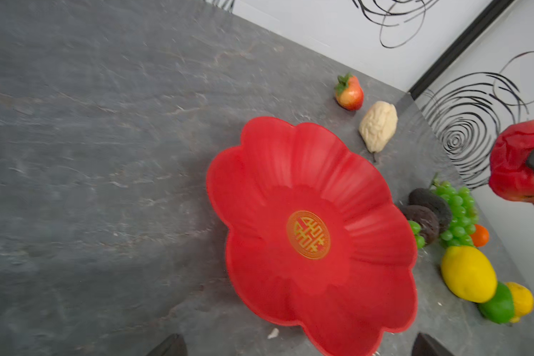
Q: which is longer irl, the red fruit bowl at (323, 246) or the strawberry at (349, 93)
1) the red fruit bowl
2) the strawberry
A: 1
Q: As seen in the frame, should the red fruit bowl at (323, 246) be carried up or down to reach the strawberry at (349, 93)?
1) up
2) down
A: 1
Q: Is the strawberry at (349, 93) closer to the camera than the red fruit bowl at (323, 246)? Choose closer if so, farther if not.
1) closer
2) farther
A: 2
